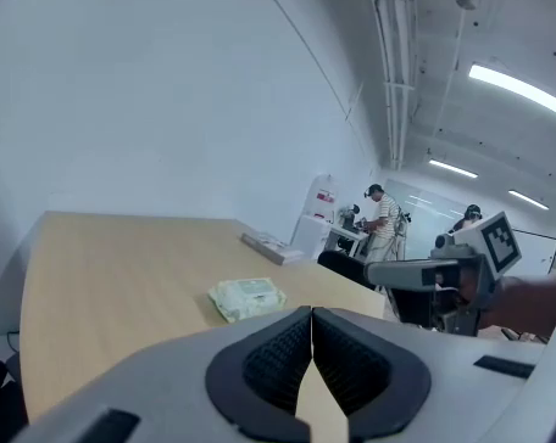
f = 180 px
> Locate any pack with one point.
(245, 299)
